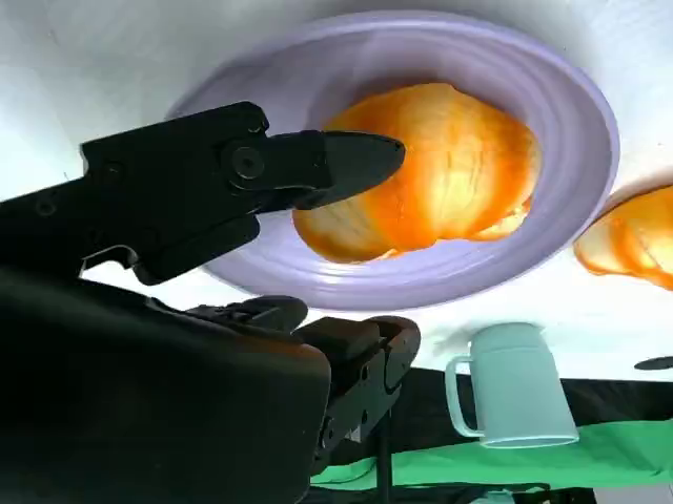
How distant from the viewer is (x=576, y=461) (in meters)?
0.728

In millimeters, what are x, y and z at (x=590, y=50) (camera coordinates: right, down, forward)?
(90, -73, 144)

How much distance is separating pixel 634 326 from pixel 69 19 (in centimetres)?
45.9

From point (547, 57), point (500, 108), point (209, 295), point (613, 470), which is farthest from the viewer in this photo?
point (613, 470)

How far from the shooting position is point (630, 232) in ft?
0.661

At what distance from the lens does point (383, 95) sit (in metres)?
0.145

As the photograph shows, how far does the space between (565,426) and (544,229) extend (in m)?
0.199

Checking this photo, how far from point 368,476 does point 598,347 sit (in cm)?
42.5

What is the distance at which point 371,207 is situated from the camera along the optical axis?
14.4 centimetres

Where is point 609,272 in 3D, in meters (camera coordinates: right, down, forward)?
(0.152, 0.009, 0.227)

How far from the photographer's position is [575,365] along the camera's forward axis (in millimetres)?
483

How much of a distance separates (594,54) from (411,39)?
0.067m

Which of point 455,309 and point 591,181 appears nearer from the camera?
point 591,181

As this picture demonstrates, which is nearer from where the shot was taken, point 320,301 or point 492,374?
point 320,301

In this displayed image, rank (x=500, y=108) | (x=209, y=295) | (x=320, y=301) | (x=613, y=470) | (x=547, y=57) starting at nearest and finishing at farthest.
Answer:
(x=547, y=57), (x=500, y=108), (x=320, y=301), (x=209, y=295), (x=613, y=470)

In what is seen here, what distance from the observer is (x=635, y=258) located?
20.5 cm

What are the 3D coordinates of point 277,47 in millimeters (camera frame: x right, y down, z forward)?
(-18, -63, 124)

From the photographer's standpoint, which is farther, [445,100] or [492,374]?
[492,374]

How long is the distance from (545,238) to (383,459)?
0.539 m

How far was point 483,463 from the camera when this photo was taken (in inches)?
27.84

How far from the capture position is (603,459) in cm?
73.1

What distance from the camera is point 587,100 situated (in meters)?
0.144
